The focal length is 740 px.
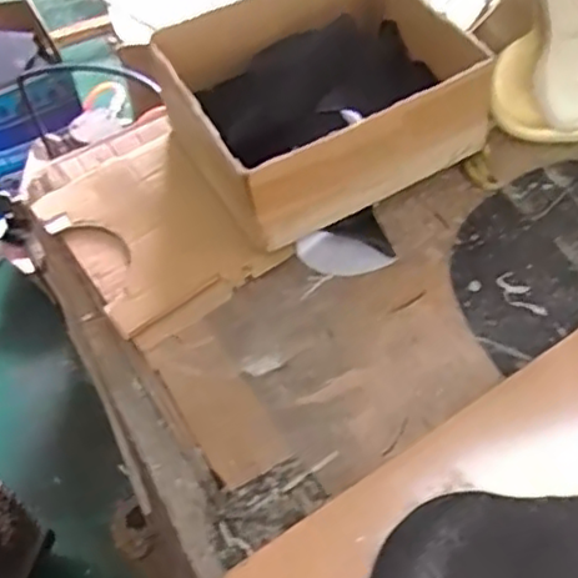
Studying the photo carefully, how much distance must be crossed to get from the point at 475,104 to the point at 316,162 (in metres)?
0.206

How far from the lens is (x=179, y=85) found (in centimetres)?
86.6

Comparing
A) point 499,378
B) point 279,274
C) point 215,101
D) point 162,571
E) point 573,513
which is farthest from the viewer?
point 162,571

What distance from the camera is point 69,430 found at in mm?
1662

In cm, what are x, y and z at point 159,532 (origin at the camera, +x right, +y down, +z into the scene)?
(-25.7, 48.5, 150.7)

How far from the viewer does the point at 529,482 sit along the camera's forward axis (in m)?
0.716

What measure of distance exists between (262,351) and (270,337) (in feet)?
0.060

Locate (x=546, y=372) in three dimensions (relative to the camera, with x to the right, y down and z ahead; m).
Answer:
(0.275, 0.090, 0.778)

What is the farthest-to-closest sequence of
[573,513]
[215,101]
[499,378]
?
[215,101] → [499,378] → [573,513]

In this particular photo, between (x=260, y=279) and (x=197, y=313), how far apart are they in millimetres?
81

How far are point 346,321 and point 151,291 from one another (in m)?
0.228

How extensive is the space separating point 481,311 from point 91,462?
3.492ft

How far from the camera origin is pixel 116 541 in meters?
1.501

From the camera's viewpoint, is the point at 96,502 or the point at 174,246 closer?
the point at 174,246

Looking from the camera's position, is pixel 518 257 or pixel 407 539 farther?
pixel 518 257

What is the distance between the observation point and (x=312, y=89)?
90.9 cm

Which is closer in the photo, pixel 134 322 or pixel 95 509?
pixel 134 322

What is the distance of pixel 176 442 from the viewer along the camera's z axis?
79.5 cm

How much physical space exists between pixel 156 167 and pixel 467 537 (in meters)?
0.579

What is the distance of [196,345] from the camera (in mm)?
836

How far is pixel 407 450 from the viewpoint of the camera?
739 mm

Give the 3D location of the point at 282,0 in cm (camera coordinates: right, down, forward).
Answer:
(-0.8, -36.9, 95.4)

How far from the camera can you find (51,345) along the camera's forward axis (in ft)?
5.851
